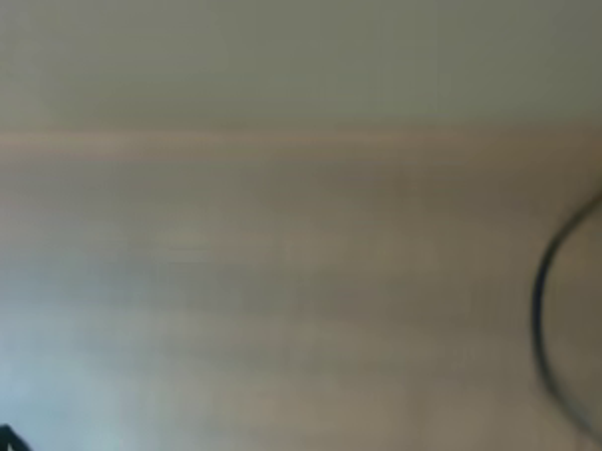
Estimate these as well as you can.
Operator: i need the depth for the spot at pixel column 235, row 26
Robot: approximately 60.1 centimetres
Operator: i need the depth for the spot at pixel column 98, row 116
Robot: approximately 71.7 centimetres
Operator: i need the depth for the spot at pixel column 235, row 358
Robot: approximately 49.2 centimetres
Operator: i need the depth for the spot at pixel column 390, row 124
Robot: approximately 64.8 centimetres
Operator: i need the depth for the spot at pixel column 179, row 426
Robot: approximately 46.2 centimetres
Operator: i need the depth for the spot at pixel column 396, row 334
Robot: approximately 48.3 centimetres
